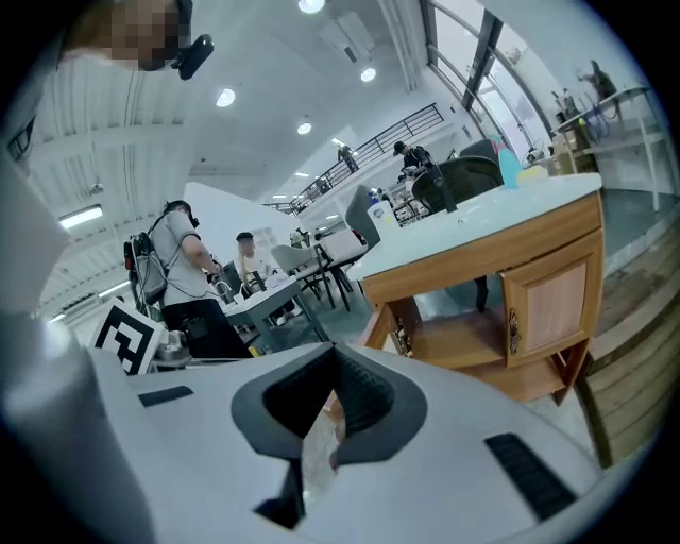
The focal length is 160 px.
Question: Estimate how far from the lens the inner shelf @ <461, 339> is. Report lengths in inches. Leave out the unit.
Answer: 15.5

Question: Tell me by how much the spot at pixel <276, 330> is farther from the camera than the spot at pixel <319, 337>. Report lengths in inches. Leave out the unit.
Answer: 6.9

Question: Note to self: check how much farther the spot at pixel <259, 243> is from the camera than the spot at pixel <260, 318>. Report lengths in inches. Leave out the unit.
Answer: 117.1

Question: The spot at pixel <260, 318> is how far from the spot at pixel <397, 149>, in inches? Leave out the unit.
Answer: 107.6

